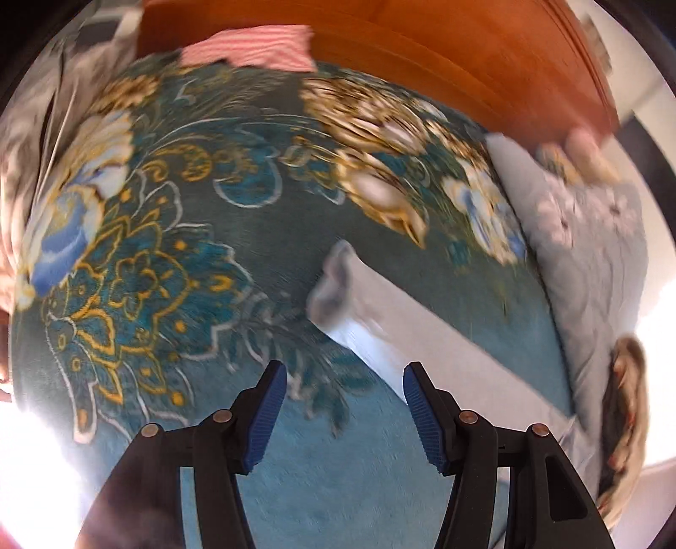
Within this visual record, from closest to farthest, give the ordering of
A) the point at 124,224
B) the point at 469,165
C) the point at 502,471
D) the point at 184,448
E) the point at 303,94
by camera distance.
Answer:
the point at 184,448, the point at 124,224, the point at 502,471, the point at 303,94, the point at 469,165

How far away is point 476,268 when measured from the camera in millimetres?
271

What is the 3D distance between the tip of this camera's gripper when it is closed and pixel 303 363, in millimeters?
36

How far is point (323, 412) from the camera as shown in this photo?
0.149m

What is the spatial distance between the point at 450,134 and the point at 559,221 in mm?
261

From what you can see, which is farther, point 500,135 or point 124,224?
point 500,135

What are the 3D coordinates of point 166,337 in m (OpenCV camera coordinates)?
(-0.102, 0.024, 0.124)

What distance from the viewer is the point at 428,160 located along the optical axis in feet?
1.051

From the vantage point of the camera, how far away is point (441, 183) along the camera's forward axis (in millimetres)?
311

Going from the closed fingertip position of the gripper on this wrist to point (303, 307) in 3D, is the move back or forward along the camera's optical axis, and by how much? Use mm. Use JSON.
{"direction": "forward", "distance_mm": 39}

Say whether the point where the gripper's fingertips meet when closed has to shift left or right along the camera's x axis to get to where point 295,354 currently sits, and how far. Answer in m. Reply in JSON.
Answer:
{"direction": "left", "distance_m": 0.029}

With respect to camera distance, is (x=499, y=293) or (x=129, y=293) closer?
(x=129, y=293)

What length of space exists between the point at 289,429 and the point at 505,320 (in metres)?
0.262

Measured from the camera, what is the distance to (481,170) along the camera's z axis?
0.394 meters

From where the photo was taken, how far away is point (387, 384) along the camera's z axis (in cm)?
17.3

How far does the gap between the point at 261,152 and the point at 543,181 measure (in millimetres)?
484

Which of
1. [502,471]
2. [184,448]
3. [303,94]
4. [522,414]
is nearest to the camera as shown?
[184,448]

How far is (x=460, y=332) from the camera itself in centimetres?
22.3

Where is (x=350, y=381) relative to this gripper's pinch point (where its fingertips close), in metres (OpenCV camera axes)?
(0.005, 0.022, 0.033)

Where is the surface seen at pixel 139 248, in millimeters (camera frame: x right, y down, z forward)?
(-136, -32, 133)

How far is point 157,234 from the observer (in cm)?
14.1

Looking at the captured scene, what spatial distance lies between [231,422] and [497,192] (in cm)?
50.6

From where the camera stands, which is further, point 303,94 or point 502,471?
point 303,94

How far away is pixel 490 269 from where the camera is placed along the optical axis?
286 millimetres

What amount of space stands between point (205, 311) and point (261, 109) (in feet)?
0.760

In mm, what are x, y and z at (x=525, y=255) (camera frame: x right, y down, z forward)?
(303, -66, 350)

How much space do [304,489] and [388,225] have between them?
224 millimetres
